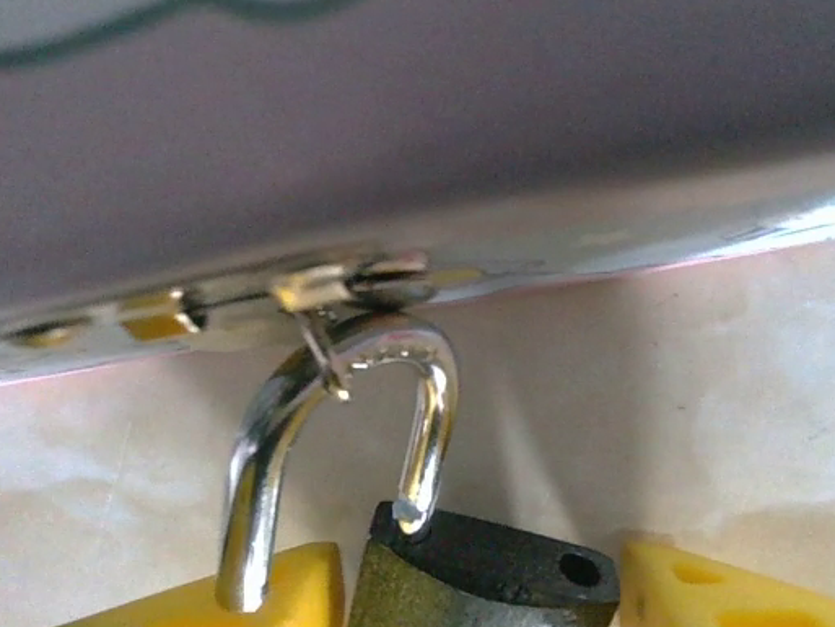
Q1. Viewing this image upside down (turned, not mirrored), which side of the padlock near [469, 609] is the free leg near [246, 539] on, right or left?
A1. Right.

Q2. Which direction, left or right in the image, do you nudge the padlock near [469, 609] to move it nearer the free leg near [246, 539]?
A2. Left.

